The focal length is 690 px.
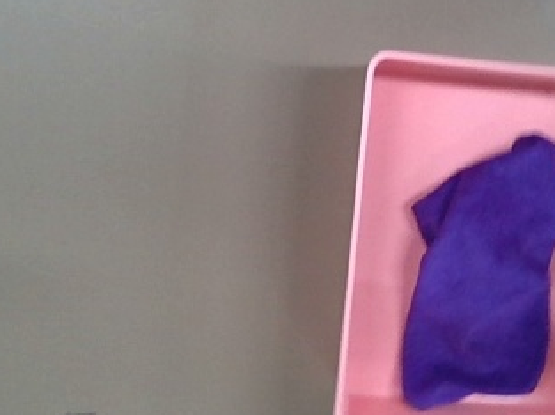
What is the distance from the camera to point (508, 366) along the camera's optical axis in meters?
0.603

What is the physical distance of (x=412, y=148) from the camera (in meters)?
0.583

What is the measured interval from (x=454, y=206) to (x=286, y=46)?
0.639ft

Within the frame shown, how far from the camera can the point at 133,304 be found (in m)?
0.627

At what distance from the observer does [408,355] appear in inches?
23.97

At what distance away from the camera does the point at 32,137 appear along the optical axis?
1.964 feet

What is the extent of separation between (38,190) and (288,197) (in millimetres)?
212

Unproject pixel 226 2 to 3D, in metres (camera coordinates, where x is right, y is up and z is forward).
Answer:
(-0.041, 0.169, 0.567)

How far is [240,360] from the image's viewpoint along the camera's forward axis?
63.4 centimetres

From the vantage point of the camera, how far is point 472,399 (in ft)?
2.067

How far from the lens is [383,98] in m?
0.575

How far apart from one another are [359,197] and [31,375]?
348 mm

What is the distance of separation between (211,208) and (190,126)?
72mm

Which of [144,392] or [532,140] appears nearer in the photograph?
[532,140]

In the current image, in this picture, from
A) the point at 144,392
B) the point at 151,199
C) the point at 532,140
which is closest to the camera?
the point at 532,140

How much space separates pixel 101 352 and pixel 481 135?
0.387 metres

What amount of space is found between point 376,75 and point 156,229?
23.1 centimetres

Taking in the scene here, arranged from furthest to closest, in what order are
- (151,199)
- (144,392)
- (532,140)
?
(144,392) → (151,199) → (532,140)

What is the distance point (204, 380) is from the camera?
64.0 centimetres

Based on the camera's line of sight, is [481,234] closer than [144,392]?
Yes

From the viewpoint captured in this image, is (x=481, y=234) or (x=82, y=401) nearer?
(x=481, y=234)

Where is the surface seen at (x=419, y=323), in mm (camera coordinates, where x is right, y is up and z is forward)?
(125, -102, 598)

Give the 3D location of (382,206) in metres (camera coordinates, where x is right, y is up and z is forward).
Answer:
(0.092, 0.001, 0.596)
